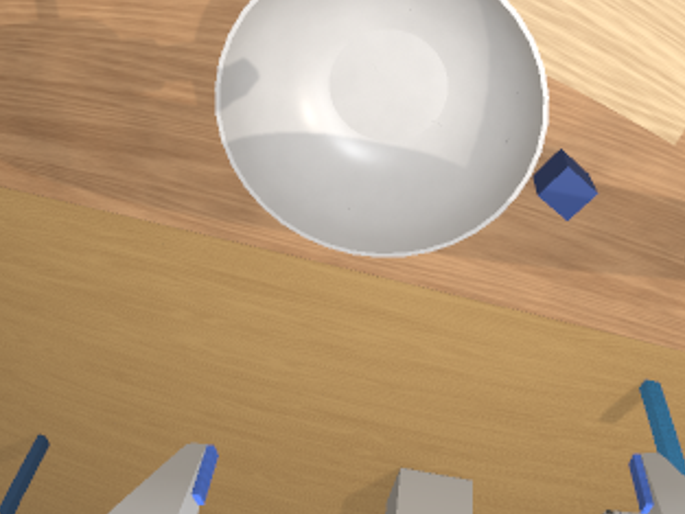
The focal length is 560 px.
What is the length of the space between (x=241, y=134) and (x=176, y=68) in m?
0.088

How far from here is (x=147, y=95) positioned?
396 mm

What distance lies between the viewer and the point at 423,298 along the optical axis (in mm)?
1536

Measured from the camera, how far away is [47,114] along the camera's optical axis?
0.418 meters

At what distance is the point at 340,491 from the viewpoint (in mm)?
2163

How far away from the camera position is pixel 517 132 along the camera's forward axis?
325mm

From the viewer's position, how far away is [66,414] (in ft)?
7.290

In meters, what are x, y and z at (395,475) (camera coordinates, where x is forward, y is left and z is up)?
(2.040, -0.187, -0.849)

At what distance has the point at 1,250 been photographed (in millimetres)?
1737

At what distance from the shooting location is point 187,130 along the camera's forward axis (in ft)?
1.334

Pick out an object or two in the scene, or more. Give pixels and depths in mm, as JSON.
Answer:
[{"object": "block", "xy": [563, 184], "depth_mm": 343}, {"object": "bowl", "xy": [381, 99], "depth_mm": 363}]

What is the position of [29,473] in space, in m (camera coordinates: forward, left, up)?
(2.223, 1.524, -0.961)
